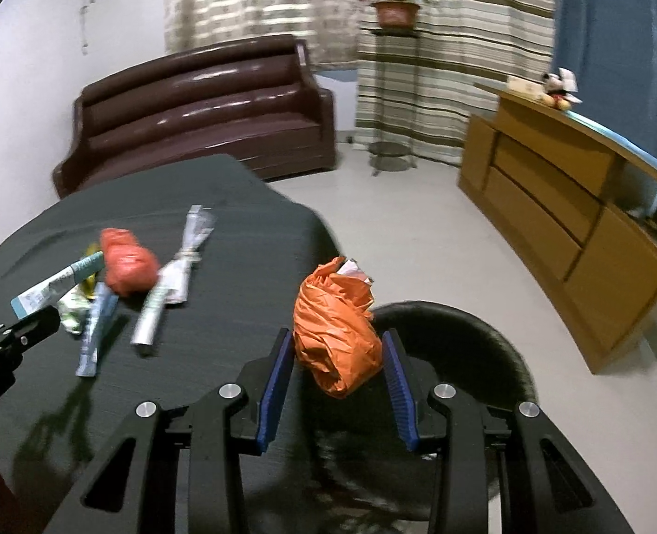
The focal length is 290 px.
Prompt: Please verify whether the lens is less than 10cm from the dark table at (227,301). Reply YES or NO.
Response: NO

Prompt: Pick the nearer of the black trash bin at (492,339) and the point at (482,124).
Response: The black trash bin at (492,339)

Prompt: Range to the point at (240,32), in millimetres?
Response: 1469mm

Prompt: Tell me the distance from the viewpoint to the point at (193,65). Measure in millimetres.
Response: 1465mm

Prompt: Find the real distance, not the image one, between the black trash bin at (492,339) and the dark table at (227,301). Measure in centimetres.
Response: 27cm

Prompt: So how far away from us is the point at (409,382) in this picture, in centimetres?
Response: 8cm

